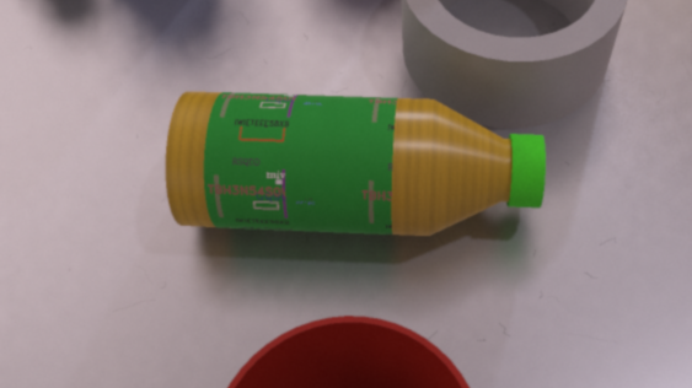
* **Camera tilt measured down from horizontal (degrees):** 58 deg
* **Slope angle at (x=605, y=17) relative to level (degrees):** 0 deg
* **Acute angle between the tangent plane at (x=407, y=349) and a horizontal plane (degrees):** 83 deg
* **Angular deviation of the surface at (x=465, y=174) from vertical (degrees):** 43 deg
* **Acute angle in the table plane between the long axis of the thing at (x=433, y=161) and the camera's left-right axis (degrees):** 5 deg
